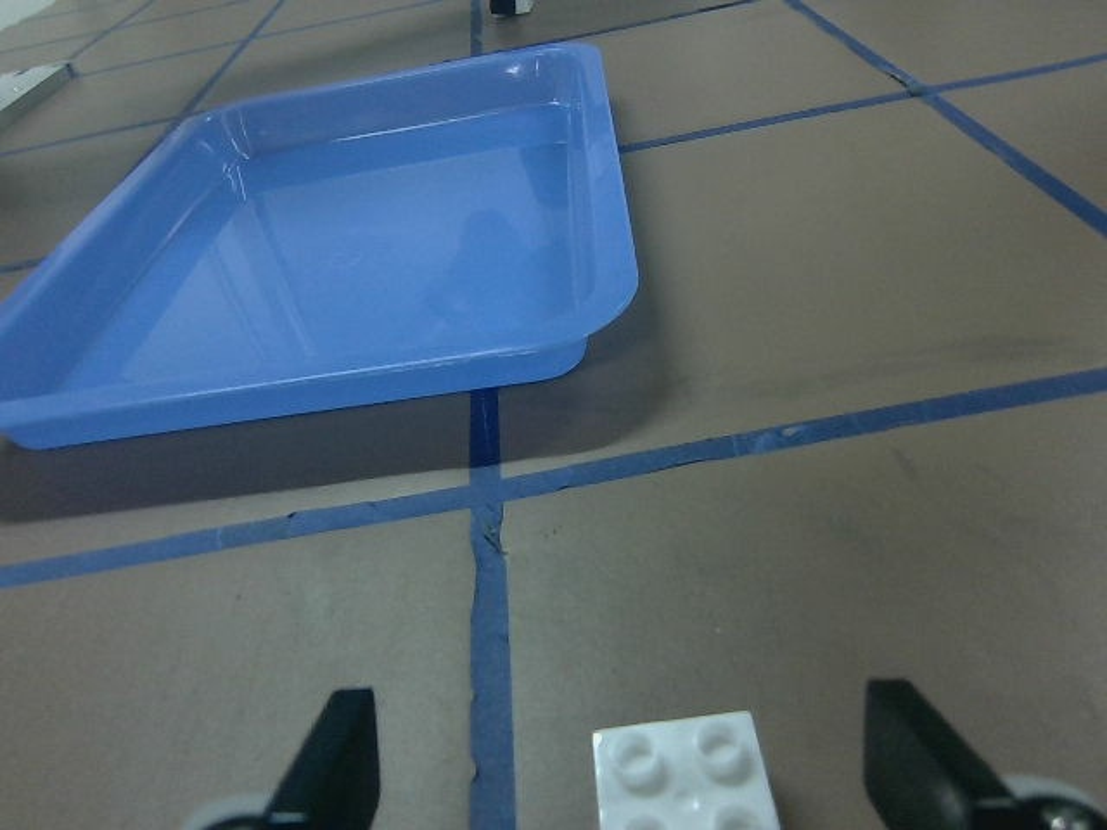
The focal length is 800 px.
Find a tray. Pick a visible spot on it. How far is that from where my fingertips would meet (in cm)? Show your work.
Where the fingertips would meet: at (616, 704), depth ≈ 16.0 cm
Tray: at (409, 234), depth ≈ 39.9 cm
Ahead = object depth - fingertip depth = 39.9 - 16.0 = 23.9 cm
Right of the fingertips ≈ -8.5 cm
Down from the fingertips ≈ -14.7 cm
Distance = √(ahead² + right² + down²) = √(23.9² + (-8.5)² + (-14.7)²) = 29.3 cm
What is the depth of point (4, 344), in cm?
31.5
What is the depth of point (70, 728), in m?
0.207
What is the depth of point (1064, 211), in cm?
31.6
